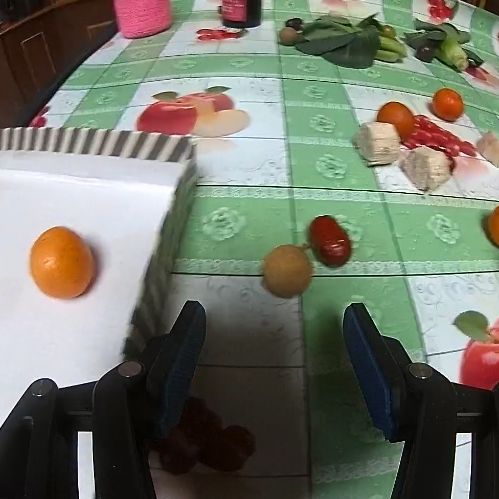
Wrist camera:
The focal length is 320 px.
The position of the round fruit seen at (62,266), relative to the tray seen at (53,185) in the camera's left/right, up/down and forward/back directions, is 5 cm to the right, 5 cm down and 5 cm back.
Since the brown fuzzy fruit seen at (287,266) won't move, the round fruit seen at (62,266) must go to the right in the image to meet it.
